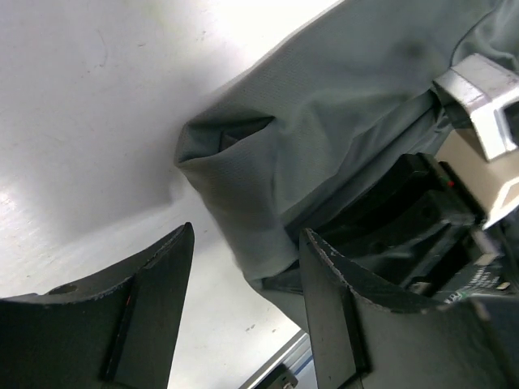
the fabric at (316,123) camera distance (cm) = 18.9
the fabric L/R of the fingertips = right
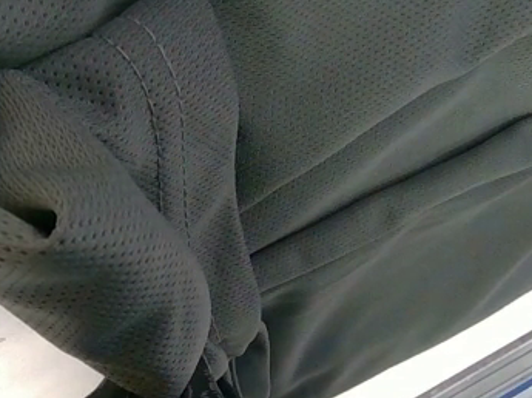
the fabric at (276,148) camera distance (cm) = 13.9
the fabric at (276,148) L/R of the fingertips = right
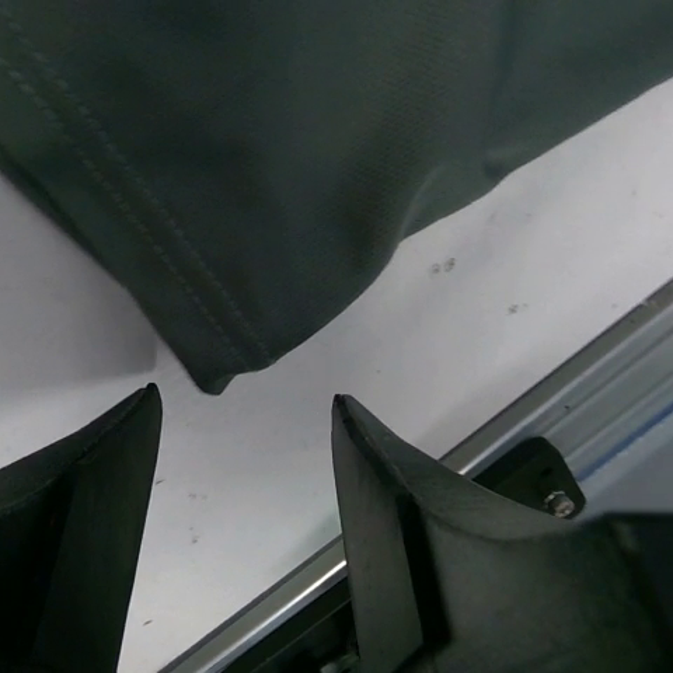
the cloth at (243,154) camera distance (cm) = 13.4
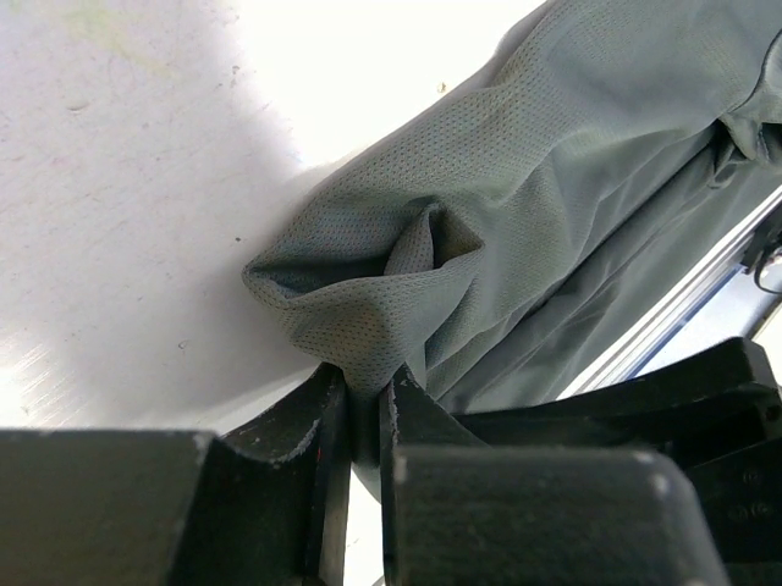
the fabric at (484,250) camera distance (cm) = 14.8
